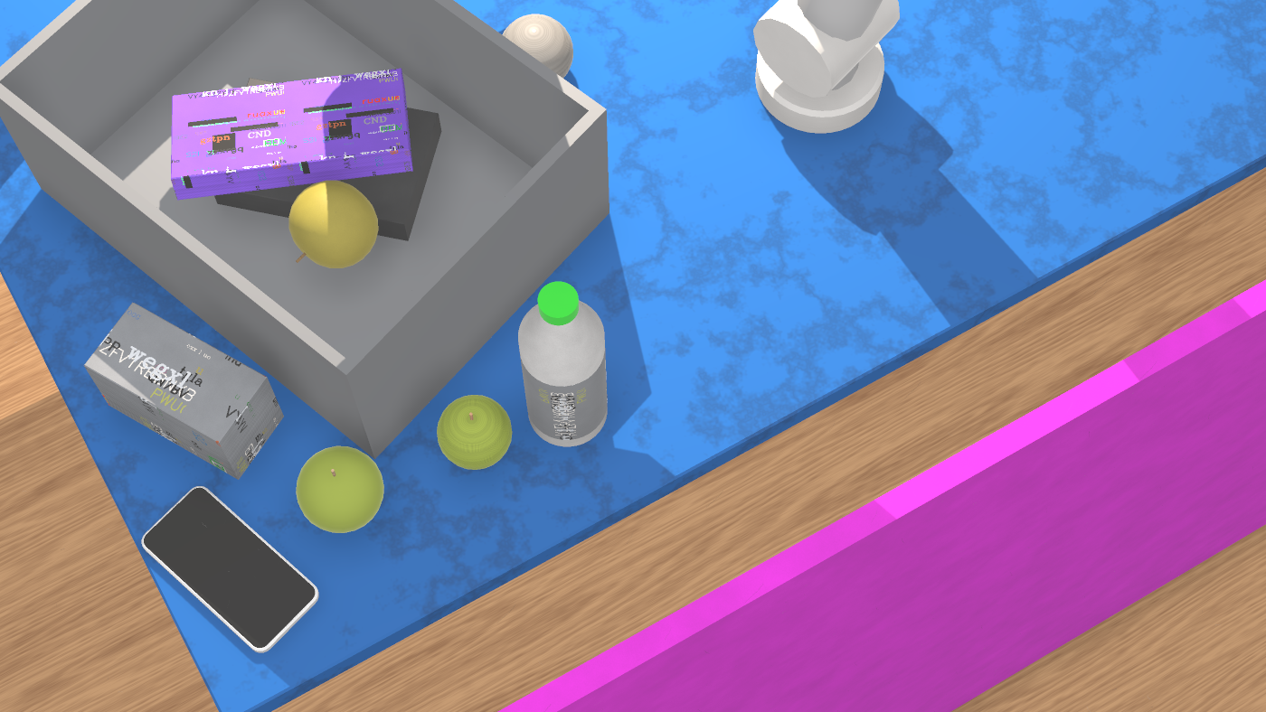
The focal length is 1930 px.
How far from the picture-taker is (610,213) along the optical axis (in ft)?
5.527

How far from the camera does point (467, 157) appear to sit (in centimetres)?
170.5

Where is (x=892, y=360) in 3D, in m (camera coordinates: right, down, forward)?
(0.218, 0.004, 1.627)

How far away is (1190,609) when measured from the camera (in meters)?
2.336

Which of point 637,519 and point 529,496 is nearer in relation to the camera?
point 529,496

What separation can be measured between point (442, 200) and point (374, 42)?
0.544 ft

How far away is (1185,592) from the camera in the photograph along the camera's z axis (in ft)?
7.695

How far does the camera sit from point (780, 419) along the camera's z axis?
1.604 meters

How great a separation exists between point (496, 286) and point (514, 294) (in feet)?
0.157

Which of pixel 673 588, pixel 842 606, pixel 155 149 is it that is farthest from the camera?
pixel 673 588

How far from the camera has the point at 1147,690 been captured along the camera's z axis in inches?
90.35

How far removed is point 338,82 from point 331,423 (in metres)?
0.293

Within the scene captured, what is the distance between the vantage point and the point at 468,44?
1594 millimetres

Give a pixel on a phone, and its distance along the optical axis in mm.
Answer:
(231,568), 1542 mm

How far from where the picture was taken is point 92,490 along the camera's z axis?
2405 millimetres

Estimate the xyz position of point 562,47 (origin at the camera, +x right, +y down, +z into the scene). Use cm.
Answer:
(-6.2, -27.0, 169.2)

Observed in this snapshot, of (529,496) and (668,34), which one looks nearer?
(529,496)

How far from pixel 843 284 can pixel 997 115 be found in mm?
223
